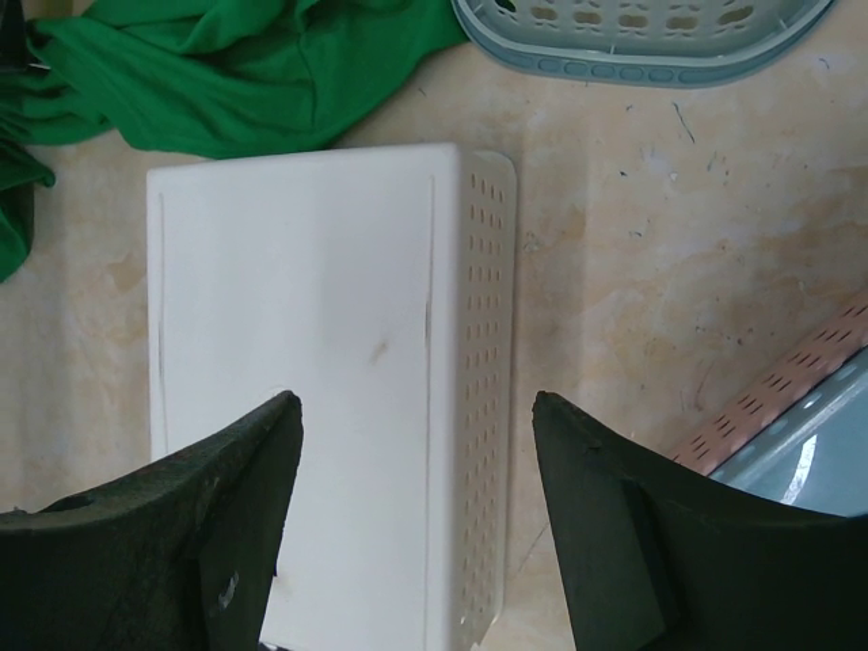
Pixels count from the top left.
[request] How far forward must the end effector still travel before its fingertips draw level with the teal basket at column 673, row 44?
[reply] 198 mm
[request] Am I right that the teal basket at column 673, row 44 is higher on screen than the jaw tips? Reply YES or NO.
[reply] YES
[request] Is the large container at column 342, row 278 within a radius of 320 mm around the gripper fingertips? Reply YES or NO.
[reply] YES
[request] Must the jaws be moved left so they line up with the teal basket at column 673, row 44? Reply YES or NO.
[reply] NO
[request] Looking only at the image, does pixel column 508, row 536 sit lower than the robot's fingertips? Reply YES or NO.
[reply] YES
